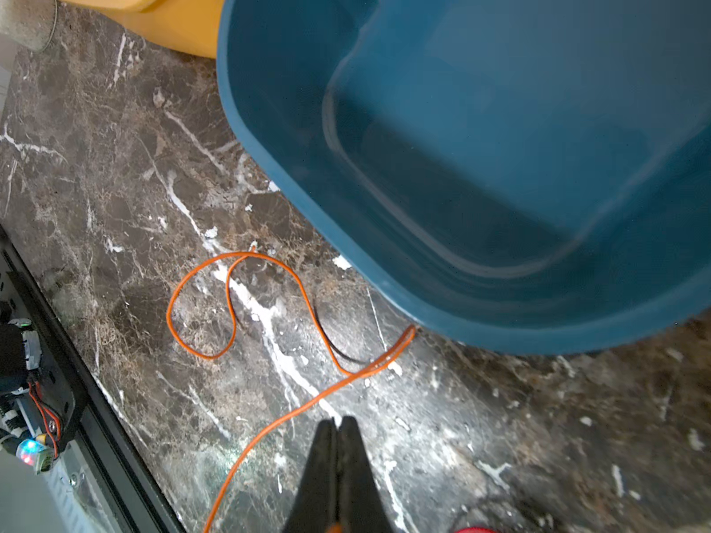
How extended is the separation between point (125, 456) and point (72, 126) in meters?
0.292

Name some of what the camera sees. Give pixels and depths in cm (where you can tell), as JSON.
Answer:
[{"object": "orange strand", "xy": [225, 306]}, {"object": "blue tray", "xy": [512, 341], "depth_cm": 7.0}]

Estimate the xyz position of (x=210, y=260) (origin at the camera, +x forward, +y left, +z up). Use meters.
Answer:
(0.198, 0.099, 0.004)

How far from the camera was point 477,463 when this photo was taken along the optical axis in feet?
0.439

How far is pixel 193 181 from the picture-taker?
0.207 m

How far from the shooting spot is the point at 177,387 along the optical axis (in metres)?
0.211

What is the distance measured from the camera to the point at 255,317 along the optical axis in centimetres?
18.3

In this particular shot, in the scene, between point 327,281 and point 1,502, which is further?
point 1,502

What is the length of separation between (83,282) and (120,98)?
160 mm

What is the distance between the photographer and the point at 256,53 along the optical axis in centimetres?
11.6

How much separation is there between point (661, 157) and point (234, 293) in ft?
0.679

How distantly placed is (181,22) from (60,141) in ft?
0.819

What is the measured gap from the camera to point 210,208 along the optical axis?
0.655 ft

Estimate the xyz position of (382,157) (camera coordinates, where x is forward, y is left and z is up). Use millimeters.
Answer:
(148, -13, 50)

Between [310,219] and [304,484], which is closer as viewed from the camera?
[304,484]

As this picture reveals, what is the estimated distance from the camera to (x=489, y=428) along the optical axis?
13.2 centimetres

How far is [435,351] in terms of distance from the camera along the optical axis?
0.463ft

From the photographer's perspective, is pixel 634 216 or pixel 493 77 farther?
pixel 493 77
